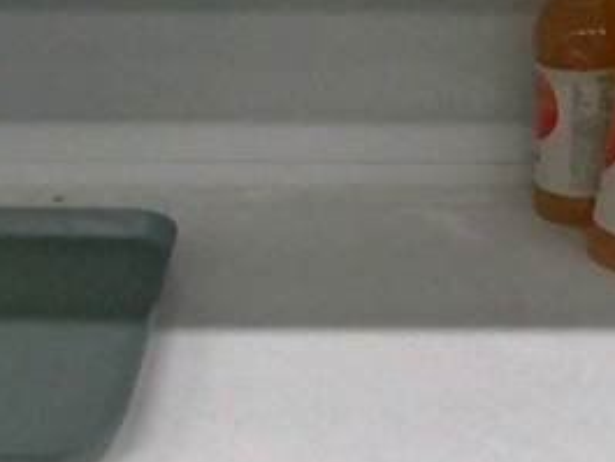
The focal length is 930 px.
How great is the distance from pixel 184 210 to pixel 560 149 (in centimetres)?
24.8

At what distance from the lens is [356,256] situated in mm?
576

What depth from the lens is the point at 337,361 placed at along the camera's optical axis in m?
0.464

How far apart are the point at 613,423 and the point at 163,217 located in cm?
29.2

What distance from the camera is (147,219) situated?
0.579m

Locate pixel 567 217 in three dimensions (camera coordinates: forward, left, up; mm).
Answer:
(614, -168, 9)

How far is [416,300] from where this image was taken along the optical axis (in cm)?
52.6

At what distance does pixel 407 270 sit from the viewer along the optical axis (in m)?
0.560

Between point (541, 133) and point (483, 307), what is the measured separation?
0.148m

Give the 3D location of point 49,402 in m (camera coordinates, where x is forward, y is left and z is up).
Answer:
(0.415, 0.117, -0.078)

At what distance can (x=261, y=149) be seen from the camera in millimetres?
671

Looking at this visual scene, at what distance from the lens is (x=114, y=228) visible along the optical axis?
58.1cm

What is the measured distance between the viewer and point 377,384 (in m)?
0.444

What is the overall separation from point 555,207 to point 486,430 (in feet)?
0.808

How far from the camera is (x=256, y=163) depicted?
0.674 m

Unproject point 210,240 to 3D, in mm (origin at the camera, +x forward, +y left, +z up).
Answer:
(596, 62, -6)
